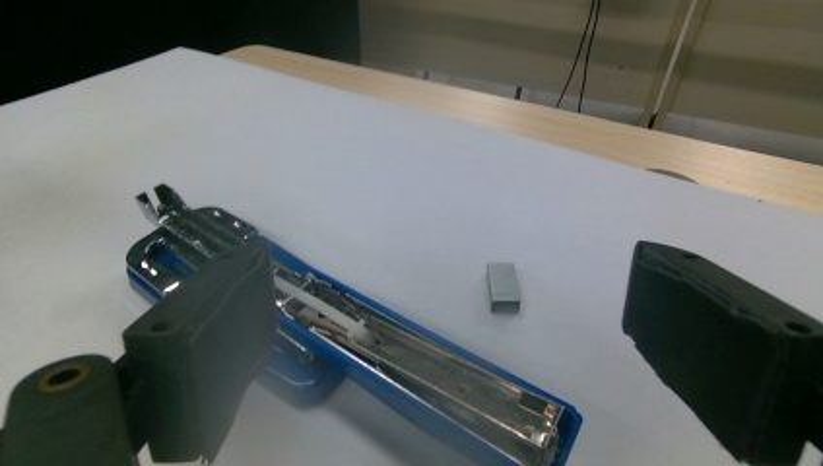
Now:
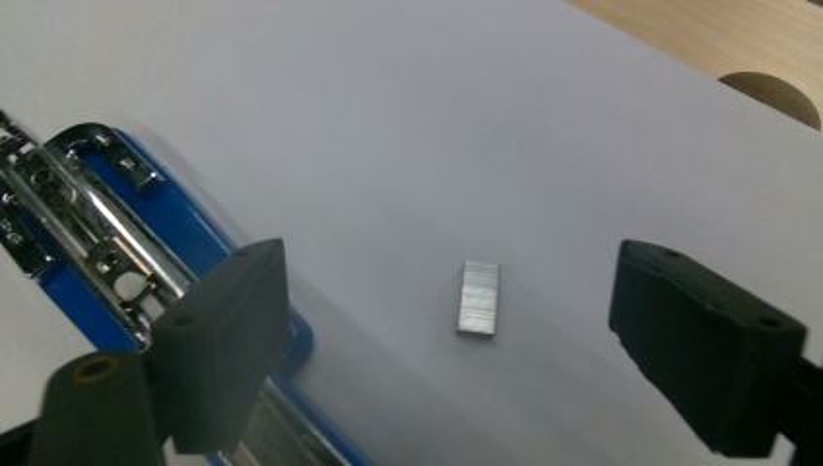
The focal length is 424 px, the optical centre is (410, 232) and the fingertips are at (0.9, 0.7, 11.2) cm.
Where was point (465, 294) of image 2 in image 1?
[491, 280]
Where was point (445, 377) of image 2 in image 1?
[489, 338]
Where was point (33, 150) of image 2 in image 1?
[179, 214]
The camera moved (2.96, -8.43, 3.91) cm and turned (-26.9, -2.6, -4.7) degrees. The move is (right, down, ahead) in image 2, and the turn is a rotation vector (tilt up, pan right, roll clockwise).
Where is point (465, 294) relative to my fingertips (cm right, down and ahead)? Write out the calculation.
In image 1: (491, 280)
Lens distortion: small
With the camera's turn undone = (491, 280) rotated by (26.9, 2.6, 4.7) degrees = (521, 82)
Disparity in y = 82 − 294 = -212 px
Pixels from centre = 82 − 232 = -150 px
Depth = (focal length × move down − pixels from centre × move ahead) ÷ disparity = (424 × (-8.43) − (-150) × 3.91) ÷ (-212) = (-3574.32 − (-586.5)) ÷ (-212) = -2987.82 ÷ (-212) = 14.1 cm
Right of the camera = (x − centre x) × depth ÷ focal length = (465 − 410) × 14.1 ÷ 424 = 1.8 cm
Down from the camera = (y − centre y) × depth ÷ focal length = (294 − 232) × 14.1 ÷ 424 = 2.1 cm
From the fingertips = (right, down, depth) − fingertips = (1.8, 2.1, 14.1) − (0.9, 0.7, 11.2) = (0.9, 1.4, 2.9) cm
Is that point where the fingertips would close? no
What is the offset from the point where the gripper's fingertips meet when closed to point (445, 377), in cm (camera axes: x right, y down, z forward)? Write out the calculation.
In image 1: (489, 338)
Lens distortion: small
With the camera's turn undone = (489, 338) rotated by (26.9, 2.6, 4.7) degrees = (508, 142)
Disparity in y = 142 − 377 = -235 px
Pixels from centre = 142 − 232 = -90 px
Depth = (focal length × move down − pixels from centre × move ahead) ÷ disparity = (424 × (-8.43) − (-90) × 3.91) ÷ (-235) = (-3574.32 − (-351.9)) ÷ (-235) = -3222.42 ÷ (-235) = 13.7 cm
Right of the camera = (x − centre x) × depth ÷ focal length = (445 − 410) × 13.7 ÷ 424 = 1.1 cm
Down from the camera = (y − centre y) × depth ÷ focal length = (377 − 232) × 13.7 ÷ 424 = 4.7 cm
From the fingertips = (right, down, depth) − fingertips = (1.1, 4.7, 13.7) − (0.9, 0.7, 11.2) = (0.2, 4.0, 2.5) cm
Is that point where the fingertips would close? no
